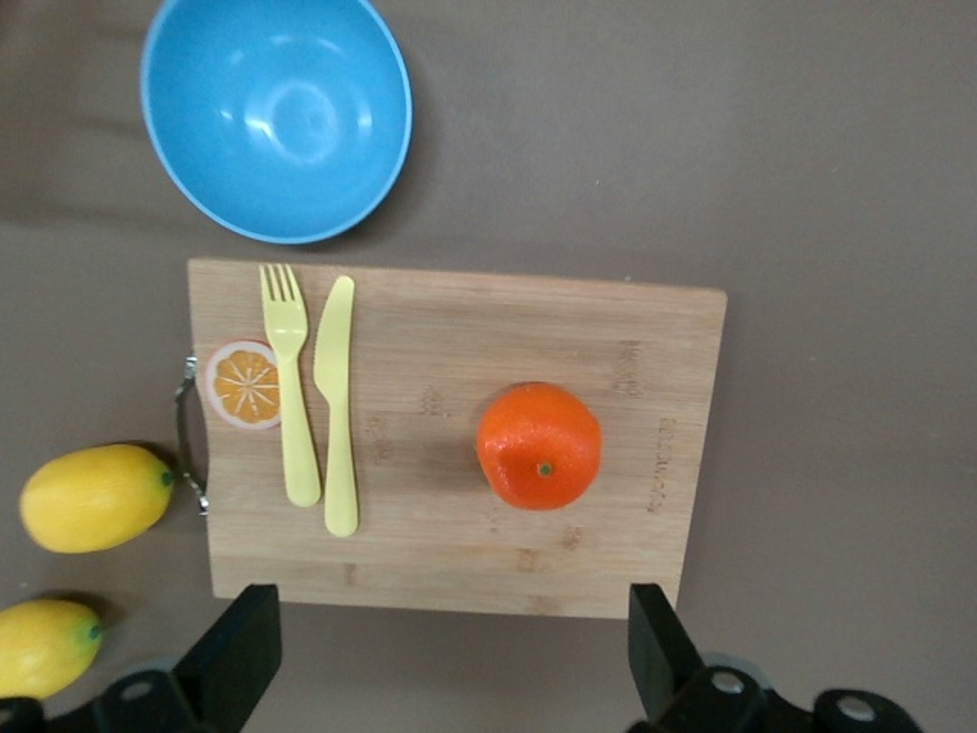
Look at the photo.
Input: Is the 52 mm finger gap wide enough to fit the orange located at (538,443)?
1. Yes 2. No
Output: 2. No
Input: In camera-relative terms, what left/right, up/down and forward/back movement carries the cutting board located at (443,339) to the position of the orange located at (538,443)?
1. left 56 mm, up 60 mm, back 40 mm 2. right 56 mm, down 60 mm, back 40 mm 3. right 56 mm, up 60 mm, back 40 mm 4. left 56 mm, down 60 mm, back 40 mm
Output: 2. right 56 mm, down 60 mm, back 40 mm
